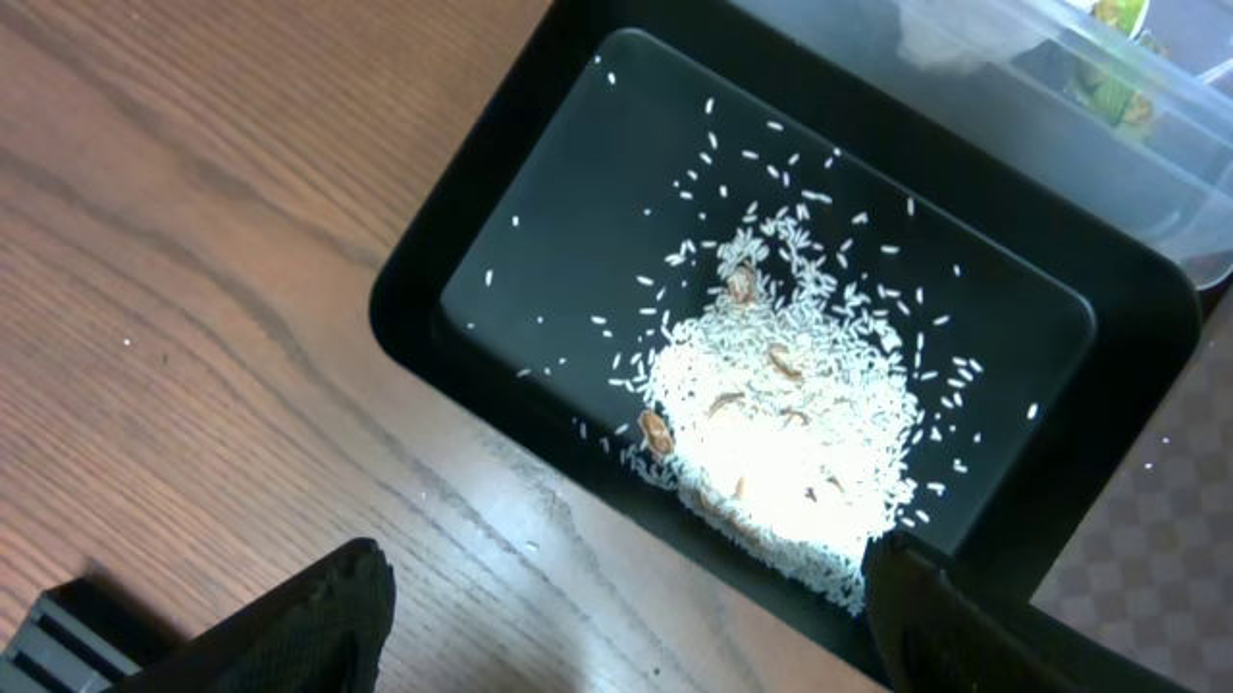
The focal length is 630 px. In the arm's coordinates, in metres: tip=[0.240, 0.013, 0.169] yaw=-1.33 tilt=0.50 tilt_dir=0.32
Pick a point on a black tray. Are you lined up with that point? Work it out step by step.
Black tray: pixel (1008, 532)
Going straight down, the gripper lands at: (637, 442)
Offset right in the image ≈ 0.150 m
Offset up in the image ≈ -0.034 m
Image right, in the arm's axes = (cos(yaw), sin(yaw)) = (cos(-1.33), sin(-1.33)) = (0.238, -0.971)
Image up, in the arm's axes = (-sin(yaw), cos(yaw)) = (0.971, 0.238)
Move = offset right × image right + offset up × image up = 0.150 × (0.238, -0.971) + (-0.034) × (0.971, 0.238) = (0.003, -0.154) m
Goal = tip + move = (0.240, 0.013) + (0.003, -0.154) = (0.243, -0.141) m
Length of the move = √(0.003² + (-0.154)²) = 0.154 m
Lined up (within 0.02 m)? 0.154 ≥ 0.02, so no
